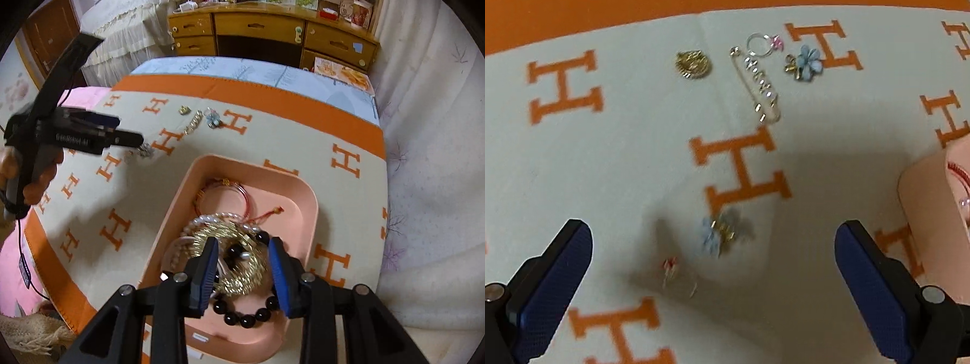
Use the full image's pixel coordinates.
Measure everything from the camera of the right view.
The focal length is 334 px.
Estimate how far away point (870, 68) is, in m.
0.215
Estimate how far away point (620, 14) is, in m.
0.208
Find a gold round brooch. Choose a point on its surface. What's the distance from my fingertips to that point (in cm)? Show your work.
Where the fingertips would meet: at (708, 222), depth ≈ 13.1 cm
Gold round brooch: at (693, 64), depth ≈ 19.5 cm
Forward = object depth − fingertip depth = 19.5 − 13.1 = 6.4 cm
Right of the fingertips ≈ -0.9 cm
Down from the fingertips ≈ -7.7 cm
Distance = √(forward² + right² + down²) = √(6.4² + (-0.9)² + (-7.7)²) = 10.1 cm
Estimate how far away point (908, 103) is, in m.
0.208
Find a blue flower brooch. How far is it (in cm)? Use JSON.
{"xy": [724, 228], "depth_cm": 16.6}
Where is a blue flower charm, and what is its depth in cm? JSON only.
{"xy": [805, 62], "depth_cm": 19.9}
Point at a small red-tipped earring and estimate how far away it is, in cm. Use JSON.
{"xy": [673, 268], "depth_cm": 15.6}
